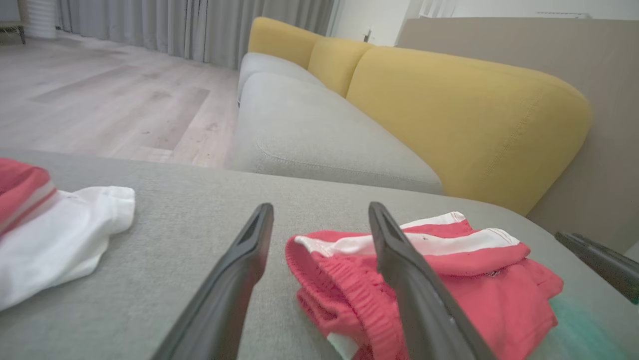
Operator: The elastic waistband at pixel [344, 295] closer than 300 millimetres to the lens? Yes or no?
Robot: yes
Operator: Kindly provide the distance between the elastic waistband at pixel [344, 295] and the surface at [301, 231]. [mm] Leave out the unit.
Robot: 120
Operator: What's the distance to the surface at [268, 132] from the camera position? [mm] Leave out the unit.
Robot: 593
